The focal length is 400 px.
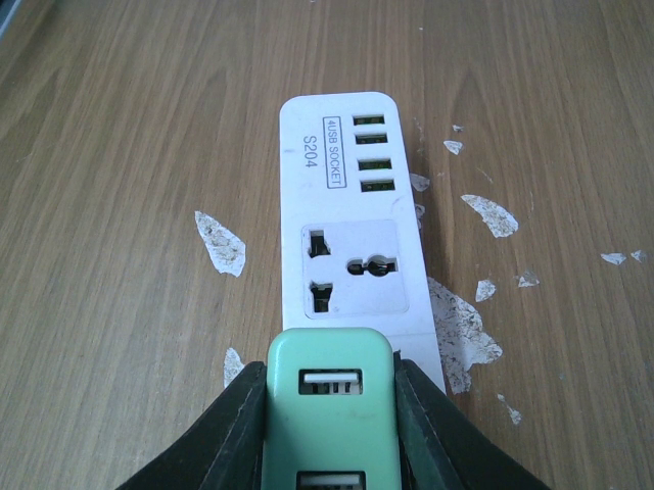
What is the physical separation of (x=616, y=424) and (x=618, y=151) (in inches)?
4.87

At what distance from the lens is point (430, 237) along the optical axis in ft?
0.56

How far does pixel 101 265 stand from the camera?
170mm

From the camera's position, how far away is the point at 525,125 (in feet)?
0.64

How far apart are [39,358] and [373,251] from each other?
0.14 metres

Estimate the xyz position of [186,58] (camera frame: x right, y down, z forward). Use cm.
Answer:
(-7.8, -10.4, 21.9)

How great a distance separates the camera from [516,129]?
19.5cm

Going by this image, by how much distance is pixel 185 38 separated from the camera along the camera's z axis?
0.23m

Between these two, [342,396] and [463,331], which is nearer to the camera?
[342,396]

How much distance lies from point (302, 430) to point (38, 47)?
265 mm

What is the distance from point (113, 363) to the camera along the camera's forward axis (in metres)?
0.15

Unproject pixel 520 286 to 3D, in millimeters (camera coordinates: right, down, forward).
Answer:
(78, 16, 162)

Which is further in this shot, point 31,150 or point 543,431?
point 31,150

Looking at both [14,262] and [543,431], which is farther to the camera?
[14,262]

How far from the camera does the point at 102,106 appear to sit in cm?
20.6

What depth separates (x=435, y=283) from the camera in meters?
0.16

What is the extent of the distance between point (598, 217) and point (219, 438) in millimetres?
181
